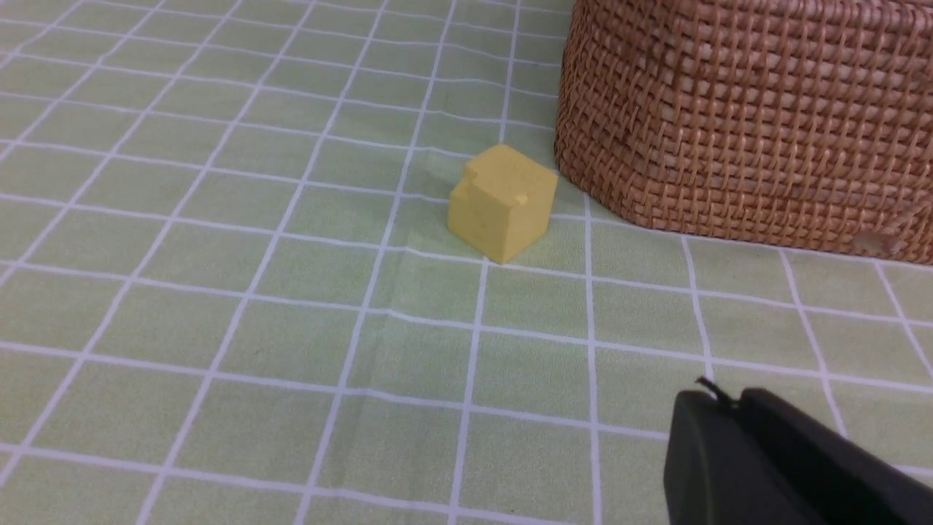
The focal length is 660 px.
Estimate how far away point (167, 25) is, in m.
0.43
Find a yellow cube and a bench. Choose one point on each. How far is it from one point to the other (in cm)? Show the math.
Yellow cube: at (501, 202), depth ~ 28.5 cm
Bench: at (292, 327), depth ~ 26.9 cm
Difference across the image ~ 10.1 cm
Depth difference = 28.5 - 26.9 = 1.6 cm
Straight-line distance = sqrt(difference across the image**2 + depth difference**2) = sqrt(10.1**2 + 1.6**2) = 10.2 cm
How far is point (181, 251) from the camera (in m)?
0.29
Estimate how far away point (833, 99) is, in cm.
27.2
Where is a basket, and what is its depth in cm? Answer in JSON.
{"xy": [751, 117], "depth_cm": 28.3}
